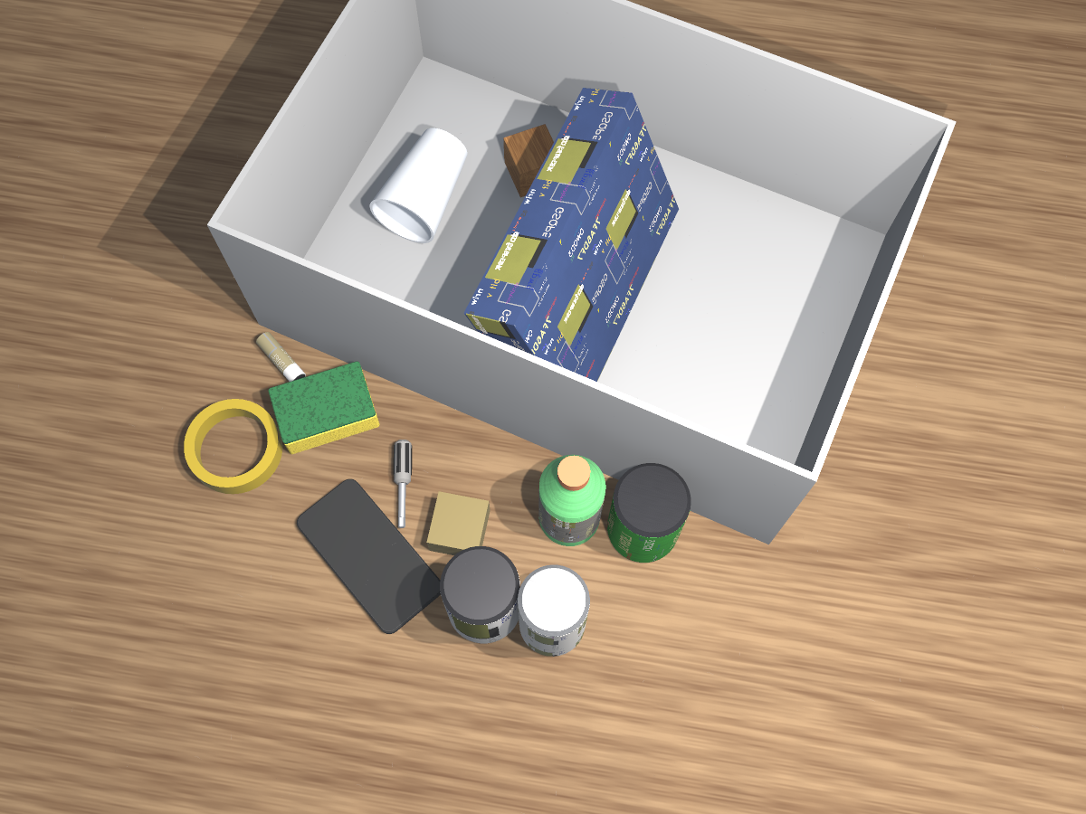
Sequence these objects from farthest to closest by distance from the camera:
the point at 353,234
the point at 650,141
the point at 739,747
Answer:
1. the point at 353,234
2. the point at 650,141
3. the point at 739,747

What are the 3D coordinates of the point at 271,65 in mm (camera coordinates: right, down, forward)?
(-328, -413, 1421)

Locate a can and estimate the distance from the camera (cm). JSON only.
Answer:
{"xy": [648, 512], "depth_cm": 111.0}

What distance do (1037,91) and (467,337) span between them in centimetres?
81.4

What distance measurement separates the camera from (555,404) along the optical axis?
1.117 meters

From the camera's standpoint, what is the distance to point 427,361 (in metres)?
1.164

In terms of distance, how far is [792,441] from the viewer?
4.100 ft

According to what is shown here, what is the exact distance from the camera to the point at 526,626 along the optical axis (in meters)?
1.077

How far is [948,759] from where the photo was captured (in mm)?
1138

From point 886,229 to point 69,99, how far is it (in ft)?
3.181

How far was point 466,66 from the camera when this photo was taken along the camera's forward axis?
1402 millimetres

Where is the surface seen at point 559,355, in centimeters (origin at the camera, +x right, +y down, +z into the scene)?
(1.7, -5.1, 116.7)

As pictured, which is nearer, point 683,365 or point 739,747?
point 739,747

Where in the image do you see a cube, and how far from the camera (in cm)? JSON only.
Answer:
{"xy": [526, 156], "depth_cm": 131.4}

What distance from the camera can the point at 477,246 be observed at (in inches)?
52.40

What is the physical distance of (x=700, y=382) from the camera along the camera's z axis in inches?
50.13

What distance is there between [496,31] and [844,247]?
18.17 inches

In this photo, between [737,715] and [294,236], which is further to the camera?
[294,236]

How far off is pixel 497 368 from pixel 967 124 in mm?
691
